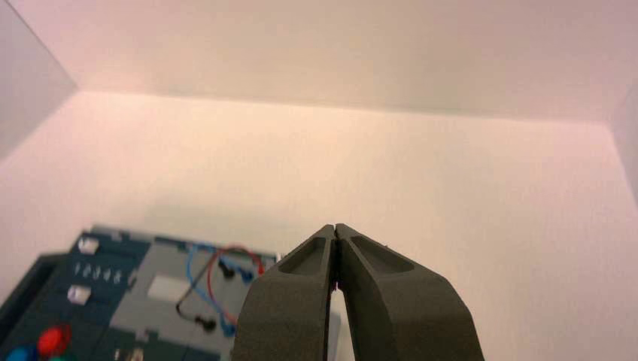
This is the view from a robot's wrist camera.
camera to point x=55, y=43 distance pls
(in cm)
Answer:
about 67.4 centimeters
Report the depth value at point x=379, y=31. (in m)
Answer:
about 0.483 meters
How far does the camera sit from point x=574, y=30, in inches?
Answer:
about 16.7 inches
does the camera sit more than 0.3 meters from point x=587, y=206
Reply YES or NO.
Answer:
YES
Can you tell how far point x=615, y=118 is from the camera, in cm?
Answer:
about 49.1 centimeters
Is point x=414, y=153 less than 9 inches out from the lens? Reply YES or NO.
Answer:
NO
